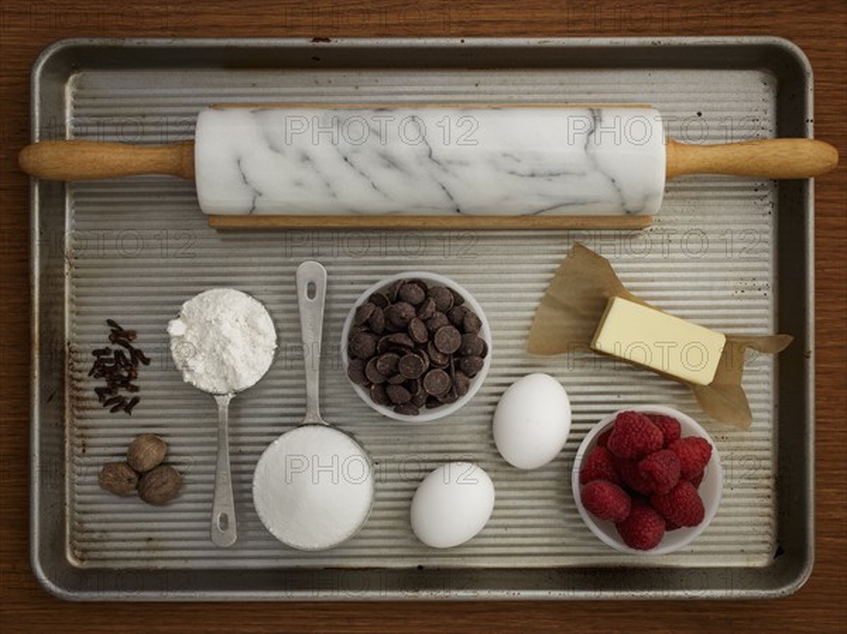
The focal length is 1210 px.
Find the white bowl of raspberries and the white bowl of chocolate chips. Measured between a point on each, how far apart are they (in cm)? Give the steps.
White bowl of raspberries: pixel (647, 480), depth ~ 67.7 cm
White bowl of chocolate chips: pixel (417, 346), depth ~ 68.9 cm
Gap across the image ~ 14.9 cm
Depth gap = 68.9 - 67.7 = 1.2 cm
Straight-line distance = sqrt(gap across the image**2 + depth gap**2) = sqrt(14.9**2 + 1.2**2) = 14.9 cm
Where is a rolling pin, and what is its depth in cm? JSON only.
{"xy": [431, 168], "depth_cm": 69.1}
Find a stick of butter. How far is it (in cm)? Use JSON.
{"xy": [658, 341], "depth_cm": 70.2}
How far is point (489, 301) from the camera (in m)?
0.726
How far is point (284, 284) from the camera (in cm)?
72.8
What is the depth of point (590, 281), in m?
0.724
